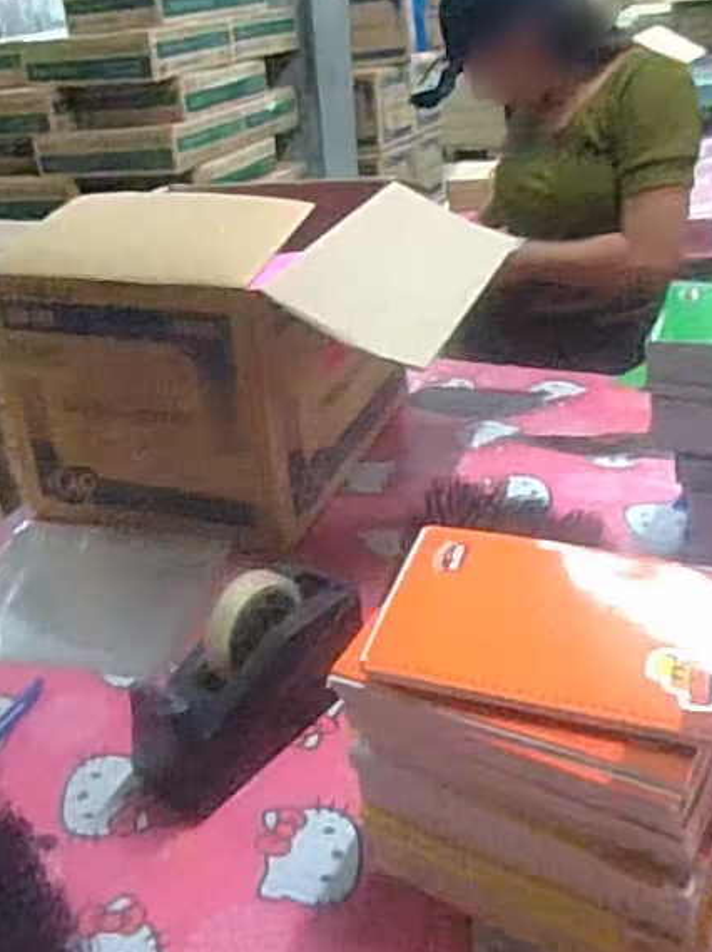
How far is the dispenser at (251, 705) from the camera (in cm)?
74.2
